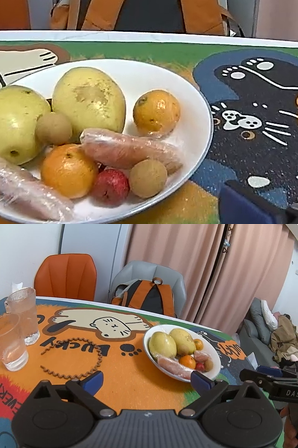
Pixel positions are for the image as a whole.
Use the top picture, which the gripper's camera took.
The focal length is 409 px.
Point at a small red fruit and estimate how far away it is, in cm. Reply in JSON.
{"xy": [112, 186], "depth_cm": 27.9}
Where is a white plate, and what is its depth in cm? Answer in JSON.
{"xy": [197, 131], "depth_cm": 30.5}
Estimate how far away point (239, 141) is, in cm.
33.6
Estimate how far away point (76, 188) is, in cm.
28.3
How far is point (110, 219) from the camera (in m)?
0.237
